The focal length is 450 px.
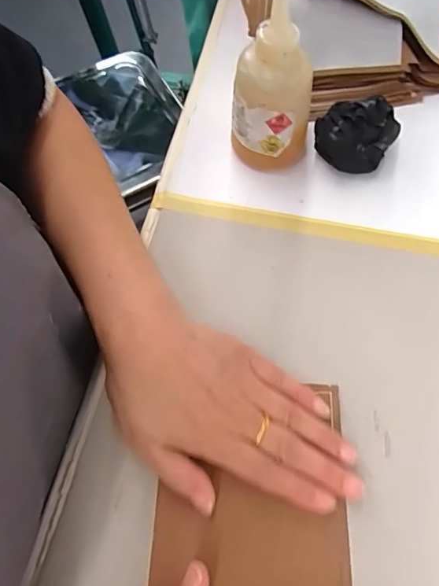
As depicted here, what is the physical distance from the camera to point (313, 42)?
1.234ft

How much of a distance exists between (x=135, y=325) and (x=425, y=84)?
348 millimetres

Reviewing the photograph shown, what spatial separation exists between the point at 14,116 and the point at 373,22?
304mm

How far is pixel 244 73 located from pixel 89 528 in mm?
310

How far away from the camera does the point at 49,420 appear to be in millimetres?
265

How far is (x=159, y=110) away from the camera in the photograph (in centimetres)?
72.7

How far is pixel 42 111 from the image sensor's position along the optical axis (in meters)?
0.328

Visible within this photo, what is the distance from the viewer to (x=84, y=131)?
1.152 ft

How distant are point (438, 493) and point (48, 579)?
0.253 m

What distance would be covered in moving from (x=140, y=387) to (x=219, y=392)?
4.8 centimetres

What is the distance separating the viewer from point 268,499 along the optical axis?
28.6 cm

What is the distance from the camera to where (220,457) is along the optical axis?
0.941 feet

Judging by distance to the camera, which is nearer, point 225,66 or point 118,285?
point 118,285

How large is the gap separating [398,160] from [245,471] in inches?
11.02

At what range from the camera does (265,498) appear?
0.286m

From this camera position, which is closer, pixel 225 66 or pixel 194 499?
pixel 194 499

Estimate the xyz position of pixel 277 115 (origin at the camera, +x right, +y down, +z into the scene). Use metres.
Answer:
(0.044, -0.134, 0.318)

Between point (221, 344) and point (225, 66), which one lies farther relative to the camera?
point (225, 66)

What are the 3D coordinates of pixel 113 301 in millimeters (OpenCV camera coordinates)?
(-63, 2, 287)

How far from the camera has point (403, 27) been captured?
362 mm

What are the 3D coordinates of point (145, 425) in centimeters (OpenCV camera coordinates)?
(-4.1, 7.5, 28.3)
